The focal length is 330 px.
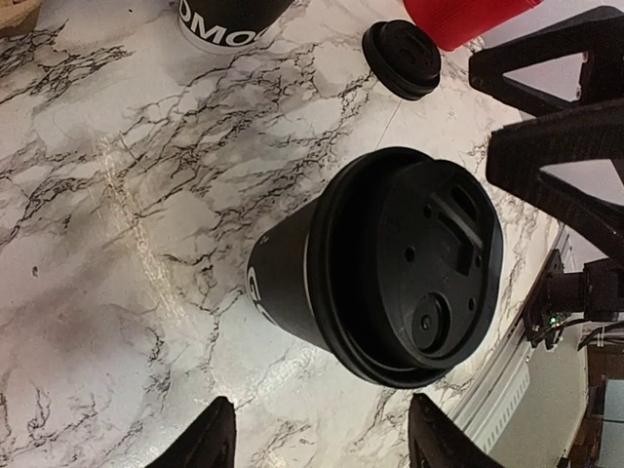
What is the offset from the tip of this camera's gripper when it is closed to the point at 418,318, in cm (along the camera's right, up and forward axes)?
(3.0, 2.9, 0.4)

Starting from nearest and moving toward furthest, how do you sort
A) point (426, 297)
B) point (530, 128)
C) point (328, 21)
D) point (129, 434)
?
point (530, 128) → point (426, 297) → point (129, 434) → point (328, 21)

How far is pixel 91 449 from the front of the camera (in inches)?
4.95

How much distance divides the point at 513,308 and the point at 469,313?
1.060ft

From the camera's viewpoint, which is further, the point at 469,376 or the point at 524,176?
the point at 469,376

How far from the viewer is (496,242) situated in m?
0.12

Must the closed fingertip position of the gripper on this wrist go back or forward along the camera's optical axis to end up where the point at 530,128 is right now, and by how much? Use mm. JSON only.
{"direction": "back", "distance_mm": 25}

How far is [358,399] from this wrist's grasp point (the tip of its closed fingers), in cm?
14.6

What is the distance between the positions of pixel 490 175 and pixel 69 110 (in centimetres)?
20.9

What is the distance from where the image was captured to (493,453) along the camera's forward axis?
1.051 ft

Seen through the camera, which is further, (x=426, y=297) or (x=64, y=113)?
(x=64, y=113)

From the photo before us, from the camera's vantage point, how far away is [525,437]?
0.37 meters

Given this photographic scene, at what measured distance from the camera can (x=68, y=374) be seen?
0.13 metres

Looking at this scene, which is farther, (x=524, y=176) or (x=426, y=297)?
(x=426, y=297)

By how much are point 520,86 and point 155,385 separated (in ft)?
0.76

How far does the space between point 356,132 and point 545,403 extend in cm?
53.7

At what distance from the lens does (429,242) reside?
0.327ft

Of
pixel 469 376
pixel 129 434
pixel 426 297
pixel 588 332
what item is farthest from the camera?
pixel 588 332

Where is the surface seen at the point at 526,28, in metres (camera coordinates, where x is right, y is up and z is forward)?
(0.366, 0.371, 0.414)

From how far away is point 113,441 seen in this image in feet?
0.44

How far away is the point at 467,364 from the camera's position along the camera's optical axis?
295mm

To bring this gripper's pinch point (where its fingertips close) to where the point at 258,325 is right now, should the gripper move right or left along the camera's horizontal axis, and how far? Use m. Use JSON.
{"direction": "left", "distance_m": 0.036}

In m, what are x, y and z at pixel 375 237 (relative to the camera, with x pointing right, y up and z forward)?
(0.016, 0.001, 0.088)

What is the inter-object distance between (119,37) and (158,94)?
5.5 cm

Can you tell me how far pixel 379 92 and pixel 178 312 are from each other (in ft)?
0.80

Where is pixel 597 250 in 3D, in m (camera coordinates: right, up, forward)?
(0.586, -0.020, 0.520)

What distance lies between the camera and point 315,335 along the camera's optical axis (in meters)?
0.11
